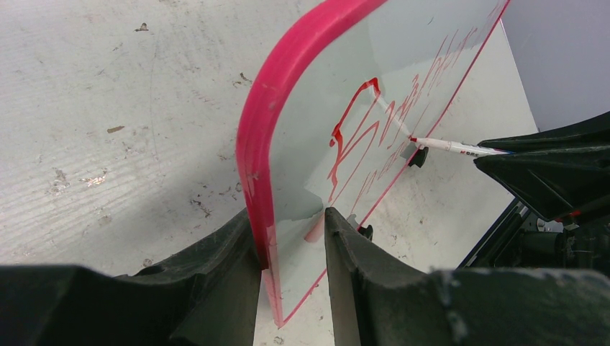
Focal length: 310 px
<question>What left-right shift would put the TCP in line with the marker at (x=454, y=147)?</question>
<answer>It's 13.3 cm to the right.</answer>
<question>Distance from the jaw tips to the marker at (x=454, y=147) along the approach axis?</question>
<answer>The marker at (x=454, y=147): 10.8 cm.</answer>
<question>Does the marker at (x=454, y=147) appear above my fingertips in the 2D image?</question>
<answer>Yes.</answer>
